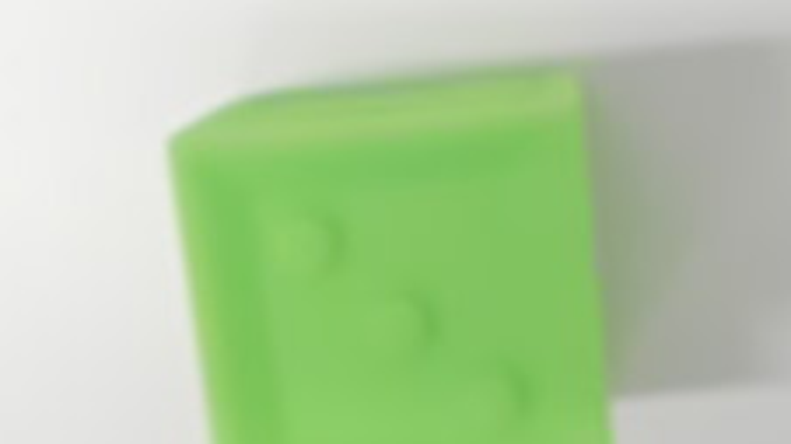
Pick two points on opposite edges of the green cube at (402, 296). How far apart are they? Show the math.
Real size ≈ 5.4 cm
Edge pixels: (196, 315), (597, 280)
Size in pixels = sqrt((597 - 196)^2 + (315 - 280)^2) = 403 px
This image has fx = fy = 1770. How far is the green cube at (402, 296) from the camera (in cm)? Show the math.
Depth = focal length * real size / size in pixels = 1770 * 5.4 / 403 = 23.7 cm
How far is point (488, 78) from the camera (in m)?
0.273
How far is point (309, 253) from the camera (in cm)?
23.4
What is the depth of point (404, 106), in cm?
24.8
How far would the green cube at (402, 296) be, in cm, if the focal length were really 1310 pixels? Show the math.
Depth = focal length * real size / size in pixels = 1310 * 5.4 / 403 = 17.6 cm
